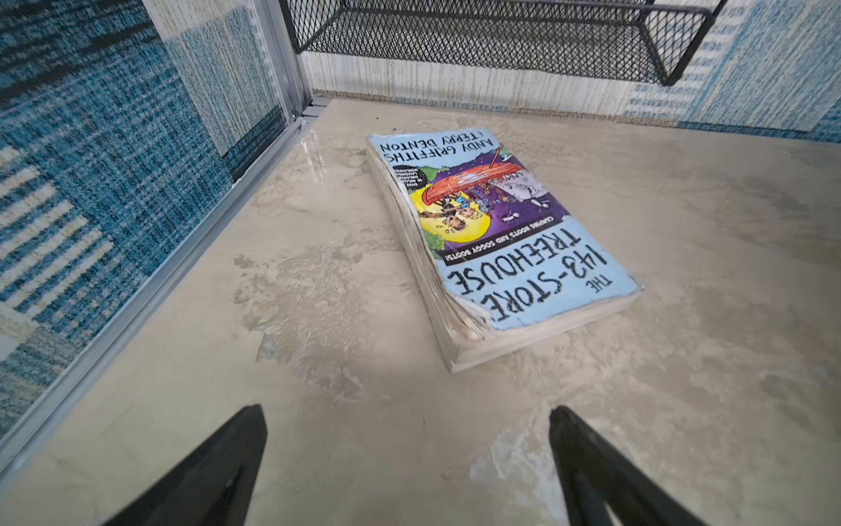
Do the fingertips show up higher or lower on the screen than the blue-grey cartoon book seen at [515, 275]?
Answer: The fingertips are lower in the image.
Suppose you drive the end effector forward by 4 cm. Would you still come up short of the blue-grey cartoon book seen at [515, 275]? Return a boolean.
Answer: True
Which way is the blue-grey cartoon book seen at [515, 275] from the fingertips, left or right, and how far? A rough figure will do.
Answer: I'd say 0.07 m right.
